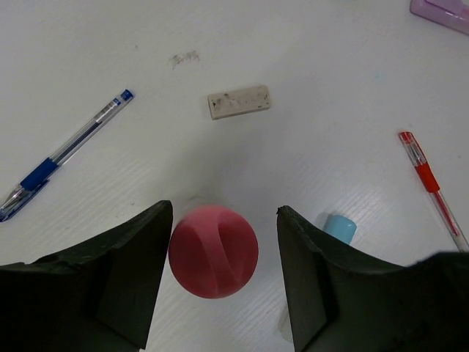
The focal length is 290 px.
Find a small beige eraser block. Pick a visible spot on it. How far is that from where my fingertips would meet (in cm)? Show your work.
Where the fingertips would meet: at (222, 210), depth ≈ 14.9 cm
Small beige eraser block: at (233, 103), depth ≈ 25.0 cm
Ahead = object depth − fingertip depth = 25.0 − 14.9 = 10.1 cm
Right of the fingertips ≈ 0.5 cm
Down from the fingertips ≈ -8.2 cm
Total distance = √(ahead² + right² + down²) = √(10.1² + 0.5² + (-8.2)²) = 13.0 cm
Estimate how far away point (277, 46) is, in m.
0.269
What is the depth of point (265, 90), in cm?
25.5
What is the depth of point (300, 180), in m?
0.264
